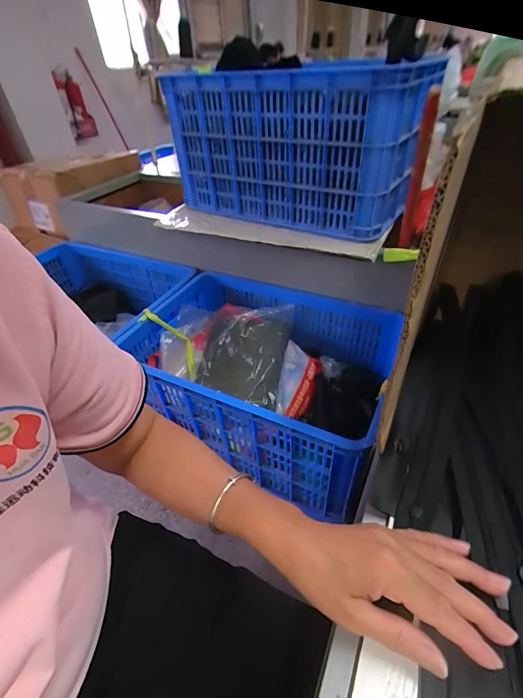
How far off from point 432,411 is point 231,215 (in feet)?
2.366

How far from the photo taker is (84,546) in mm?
279

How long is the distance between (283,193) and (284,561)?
74.7 cm

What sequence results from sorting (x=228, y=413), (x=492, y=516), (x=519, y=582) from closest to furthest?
(x=519, y=582) < (x=492, y=516) < (x=228, y=413)

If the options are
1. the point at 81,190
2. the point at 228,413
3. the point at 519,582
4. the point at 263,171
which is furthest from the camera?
the point at 81,190

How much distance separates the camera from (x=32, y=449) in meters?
0.208

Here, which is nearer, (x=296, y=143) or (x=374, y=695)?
(x=374, y=695)

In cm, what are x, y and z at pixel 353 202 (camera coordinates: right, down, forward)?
(19.2, -30.6, 71.0)

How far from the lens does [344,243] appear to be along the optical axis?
0.777 meters

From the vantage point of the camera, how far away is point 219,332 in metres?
0.933

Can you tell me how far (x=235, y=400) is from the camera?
624mm

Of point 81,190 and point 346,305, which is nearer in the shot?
point 346,305

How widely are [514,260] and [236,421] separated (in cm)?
58.4

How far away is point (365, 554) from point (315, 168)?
0.706 metres

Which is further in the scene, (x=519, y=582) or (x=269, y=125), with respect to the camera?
(x=269, y=125)

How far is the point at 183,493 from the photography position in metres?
0.340

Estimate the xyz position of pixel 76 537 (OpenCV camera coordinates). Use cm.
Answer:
(-14.6, 14.9, 26.9)

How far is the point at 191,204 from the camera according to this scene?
955 mm

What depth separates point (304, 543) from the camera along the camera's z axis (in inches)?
10.60

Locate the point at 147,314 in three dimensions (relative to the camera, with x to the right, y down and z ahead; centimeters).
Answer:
(-28.3, -8.6, 84.1)

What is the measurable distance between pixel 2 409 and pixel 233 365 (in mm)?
656

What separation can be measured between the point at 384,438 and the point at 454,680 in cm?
18.0

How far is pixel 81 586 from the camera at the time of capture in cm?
27.6
